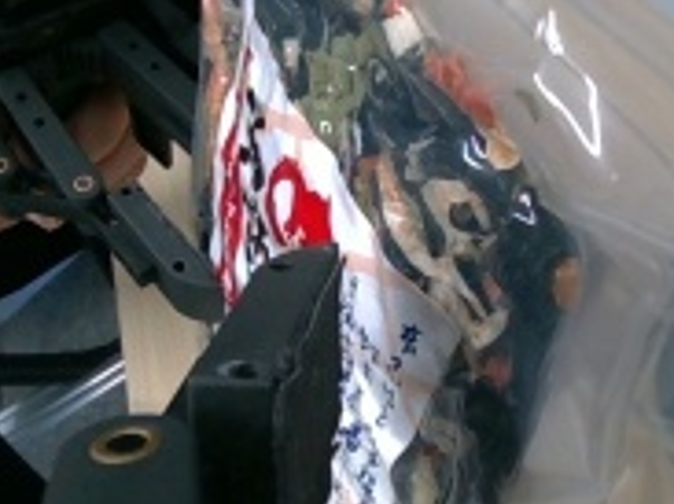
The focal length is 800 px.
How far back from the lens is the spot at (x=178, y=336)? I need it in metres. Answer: About 0.336 m.
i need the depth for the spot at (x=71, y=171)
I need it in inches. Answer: About 9.1 in.
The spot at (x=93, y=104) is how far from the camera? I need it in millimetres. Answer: About 275 mm.
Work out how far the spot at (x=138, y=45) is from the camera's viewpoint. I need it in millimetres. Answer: About 258 mm.
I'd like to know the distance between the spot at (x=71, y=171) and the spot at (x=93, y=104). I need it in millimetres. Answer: About 52 mm.
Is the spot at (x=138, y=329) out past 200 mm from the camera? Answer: Yes.
